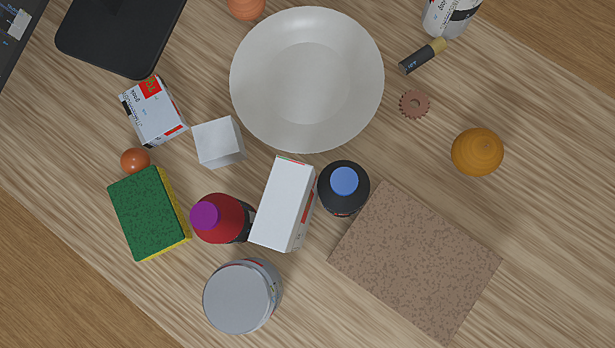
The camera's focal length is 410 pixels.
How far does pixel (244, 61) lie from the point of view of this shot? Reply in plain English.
About 0.594 m from the camera.
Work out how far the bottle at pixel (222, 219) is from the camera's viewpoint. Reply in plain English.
Estimated at 0.440 m.
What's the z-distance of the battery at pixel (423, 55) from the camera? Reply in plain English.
I'd estimate 0.572 m.
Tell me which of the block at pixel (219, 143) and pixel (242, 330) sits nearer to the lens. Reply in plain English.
That's pixel (242, 330).
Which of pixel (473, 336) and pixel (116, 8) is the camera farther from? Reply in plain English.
Pixel (116, 8).
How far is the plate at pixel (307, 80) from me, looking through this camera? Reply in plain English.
About 0.596 m.
